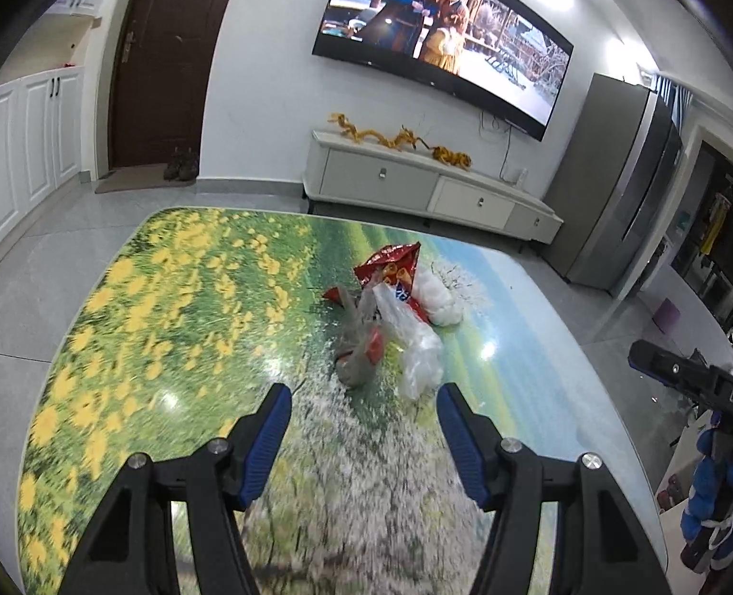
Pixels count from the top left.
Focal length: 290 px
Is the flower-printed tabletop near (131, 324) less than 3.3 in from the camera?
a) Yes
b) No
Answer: b
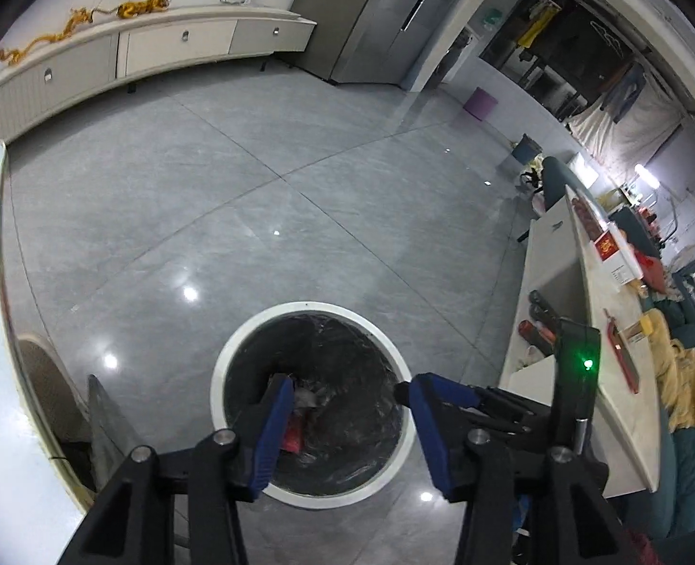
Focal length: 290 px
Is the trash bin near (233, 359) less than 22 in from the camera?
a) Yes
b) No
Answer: a
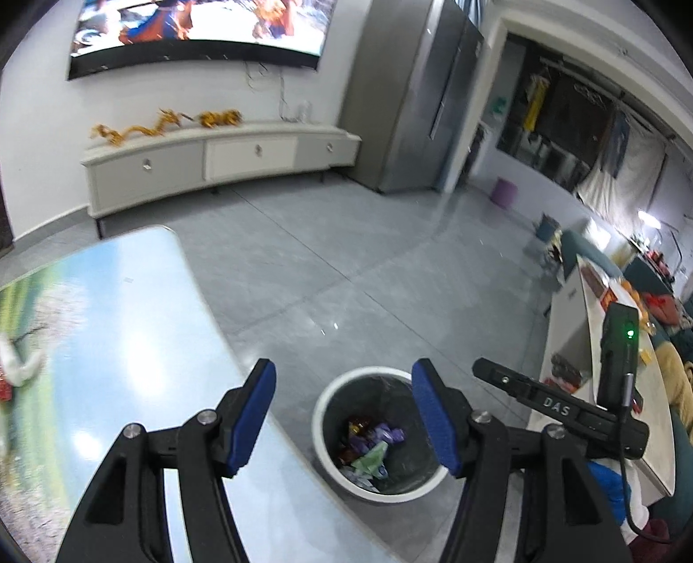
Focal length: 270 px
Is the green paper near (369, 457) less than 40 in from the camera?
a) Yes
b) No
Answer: a
